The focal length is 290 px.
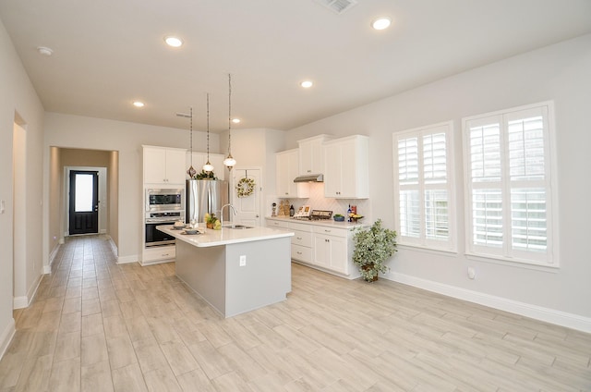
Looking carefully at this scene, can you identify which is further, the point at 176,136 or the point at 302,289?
the point at 176,136

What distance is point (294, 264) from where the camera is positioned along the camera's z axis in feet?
18.7

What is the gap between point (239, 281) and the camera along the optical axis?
3.40m

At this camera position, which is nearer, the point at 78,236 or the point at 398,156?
the point at 398,156

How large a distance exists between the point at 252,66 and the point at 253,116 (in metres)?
2.18

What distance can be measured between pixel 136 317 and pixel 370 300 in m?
2.84

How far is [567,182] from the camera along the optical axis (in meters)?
2.97

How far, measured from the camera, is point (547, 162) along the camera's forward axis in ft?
10.1

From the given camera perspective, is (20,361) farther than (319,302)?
No

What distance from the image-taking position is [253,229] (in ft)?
13.5

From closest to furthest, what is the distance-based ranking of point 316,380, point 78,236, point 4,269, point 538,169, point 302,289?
point 316,380 < point 4,269 < point 538,169 < point 302,289 < point 78,236

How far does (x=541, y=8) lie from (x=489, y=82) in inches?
43.1

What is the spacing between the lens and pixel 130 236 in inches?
236

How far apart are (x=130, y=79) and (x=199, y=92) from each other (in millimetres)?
911

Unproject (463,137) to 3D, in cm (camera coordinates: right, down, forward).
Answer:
(215, -75, 369)

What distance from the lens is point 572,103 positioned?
294 cm

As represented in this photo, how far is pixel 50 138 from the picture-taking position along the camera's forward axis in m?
5.30

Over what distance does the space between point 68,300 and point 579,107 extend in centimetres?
638

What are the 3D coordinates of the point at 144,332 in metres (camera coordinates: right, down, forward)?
(-1.55, 1.40, 2.95)

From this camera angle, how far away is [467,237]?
12.1 feet

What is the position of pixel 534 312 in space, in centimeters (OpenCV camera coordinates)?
(263, 129, 317)

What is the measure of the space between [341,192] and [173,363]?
3539mm

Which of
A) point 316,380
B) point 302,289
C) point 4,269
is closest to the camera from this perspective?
point 316,380
